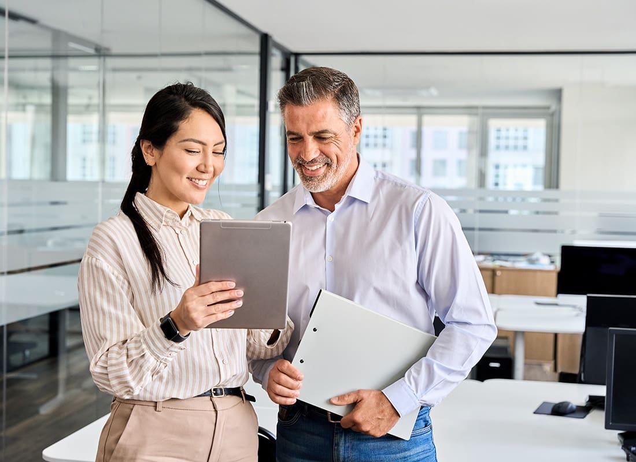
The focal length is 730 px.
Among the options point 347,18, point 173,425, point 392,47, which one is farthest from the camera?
point 392,47

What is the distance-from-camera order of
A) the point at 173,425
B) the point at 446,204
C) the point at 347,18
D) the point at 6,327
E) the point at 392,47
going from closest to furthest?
1. the point at 173,425
2. the point at 446,204
3. the point at 6,327
4. the point at 347,18
5. the point at 392,47

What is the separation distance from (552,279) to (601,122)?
1591 mm

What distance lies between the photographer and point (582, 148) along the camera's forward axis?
23.3 ft

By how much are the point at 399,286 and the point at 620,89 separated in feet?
20.0

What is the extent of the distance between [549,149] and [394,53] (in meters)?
1.85

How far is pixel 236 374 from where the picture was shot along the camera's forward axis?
1632 mm

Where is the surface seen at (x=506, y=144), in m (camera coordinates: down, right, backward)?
(-0.86, 1.86, -7.24)

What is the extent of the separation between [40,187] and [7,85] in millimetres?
491

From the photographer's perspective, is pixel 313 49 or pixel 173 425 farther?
pixel 313 49

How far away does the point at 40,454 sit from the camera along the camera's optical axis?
3.63m

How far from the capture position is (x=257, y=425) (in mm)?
1740

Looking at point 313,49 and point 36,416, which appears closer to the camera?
point 36,416

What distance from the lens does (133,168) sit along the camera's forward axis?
172 cm

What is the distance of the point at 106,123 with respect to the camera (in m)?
3.88

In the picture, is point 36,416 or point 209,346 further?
point 36,416

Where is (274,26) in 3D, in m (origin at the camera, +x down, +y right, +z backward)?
(-1.81, -0.39, -6.49)

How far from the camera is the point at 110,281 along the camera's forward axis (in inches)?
58.0

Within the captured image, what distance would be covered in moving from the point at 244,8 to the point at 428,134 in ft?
8.29

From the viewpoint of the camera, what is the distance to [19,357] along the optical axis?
337 cm

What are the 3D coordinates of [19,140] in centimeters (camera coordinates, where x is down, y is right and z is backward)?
(-40, -131, -323)

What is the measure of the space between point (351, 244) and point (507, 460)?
1.00 meters

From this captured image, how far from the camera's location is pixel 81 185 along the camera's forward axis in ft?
12.2
